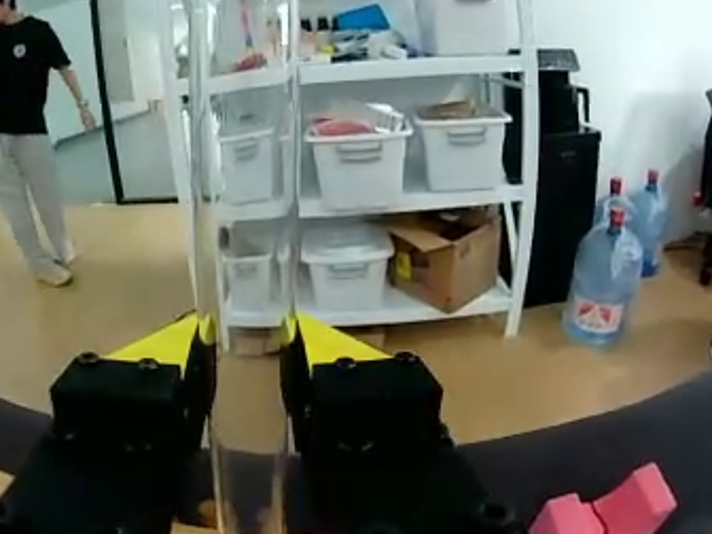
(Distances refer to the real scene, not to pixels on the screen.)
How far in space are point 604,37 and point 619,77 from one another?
0.640ft

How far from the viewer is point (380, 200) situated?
4.311 feet

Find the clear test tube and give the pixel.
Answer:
[246,87]

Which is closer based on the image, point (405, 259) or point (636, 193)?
point (405, 259)

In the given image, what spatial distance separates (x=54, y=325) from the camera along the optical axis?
1713 mm

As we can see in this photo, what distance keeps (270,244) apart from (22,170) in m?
2.42

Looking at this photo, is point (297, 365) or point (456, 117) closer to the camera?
point (297, 365)

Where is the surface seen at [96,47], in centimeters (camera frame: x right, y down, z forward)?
(-197.0, -163.1, 270.5)

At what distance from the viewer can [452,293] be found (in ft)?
4.94

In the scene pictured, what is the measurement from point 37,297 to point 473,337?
2.06 meters

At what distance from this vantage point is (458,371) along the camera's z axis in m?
1.51

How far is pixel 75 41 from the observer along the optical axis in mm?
2711

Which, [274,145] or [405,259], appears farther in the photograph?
[405,259]

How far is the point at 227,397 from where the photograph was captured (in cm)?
9.9

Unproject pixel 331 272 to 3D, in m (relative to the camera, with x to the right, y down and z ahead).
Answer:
(-0.080, 0.017, 1.491)

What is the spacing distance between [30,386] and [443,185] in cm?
164.0

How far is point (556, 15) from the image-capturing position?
1.54 meters

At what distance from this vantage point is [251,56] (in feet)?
0.25
